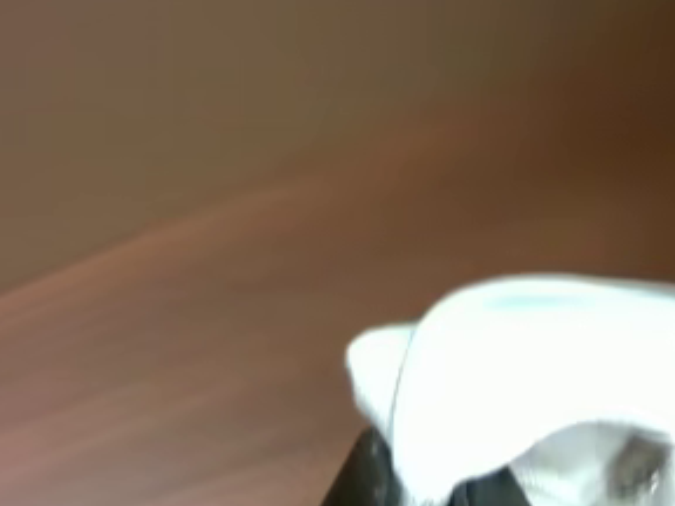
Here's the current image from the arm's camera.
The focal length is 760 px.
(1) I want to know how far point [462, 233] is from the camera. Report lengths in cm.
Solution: 50.6 cm, roughly.
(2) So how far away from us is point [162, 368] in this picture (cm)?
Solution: Somewhere near 55.6 cm.
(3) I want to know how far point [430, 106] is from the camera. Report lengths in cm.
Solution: Maybe 57.6 cm.
